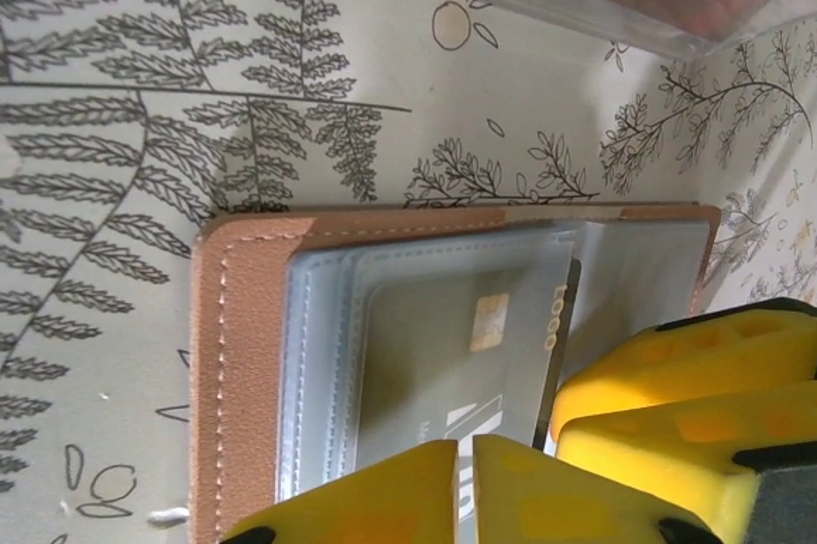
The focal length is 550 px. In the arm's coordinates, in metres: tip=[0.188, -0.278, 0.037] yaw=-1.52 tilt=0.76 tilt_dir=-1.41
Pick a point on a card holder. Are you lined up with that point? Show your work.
Card holder: pixel (233, 347)
Going straight down, the gripper lands at: (403, 418)
Error right in the picture ~ -0.028 m
Error up in the picture ~ 0.025 m
Picture right, in the arm's axes = (cos(yaw), sin(yaw)) = (cos(-1.52), sin(-1.52)) = (0.051, -0.999)
Picture up, in the arm's axes = (-sin(yaw), cos(yaw)) = (0.999, 0.051)
Move = error right * picture right + error up * picture up = -0.028 * (0.051, -0.999) + 0.025 * (0.999, 0.051) = (0.024, 0.029) m
Target = tip + move = (0.188, -0.278) + (0.024, 0.029) = (0.212, -0.249) m
Length of the move = sqrt(0.024**2 + 0.029**2) = 0.038 m
Lined up (within 0.02 m)? 0.038 >= 0.02, so no
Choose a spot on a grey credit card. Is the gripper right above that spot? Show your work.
Grey credit card: pixel (438, 333)
Going straight down, the gripper lands at: (403, 418)
Error right in the picture ~ 0.010 m
Error up in the picture ~ 0.015 m
Picture right, in the arm's axes = (cos(yaw), sin(yaw)) = (cos(-1.52), sin(-1.52)) = (0.051, -0.999)
Picture up, in the arm's axes = (-sin(yaw), cos(yaw)) = (0.999, 0.051)
Move = error right * picture right + error up * picture up = 0.010 * (0.051, -0.999) + 0.015 * (0.999, 0.051) = (0.015, -0.009) m
Target = tip + move = (0.188, -0.278) + (0.015, -0.009) = (0.203, -0.287) m
Length of the move = sqrt(0.015**2 + (-0.009)**2) = 0.017 m
Lined up (within 0.02 m)? 0.017 < 0.02, so yes
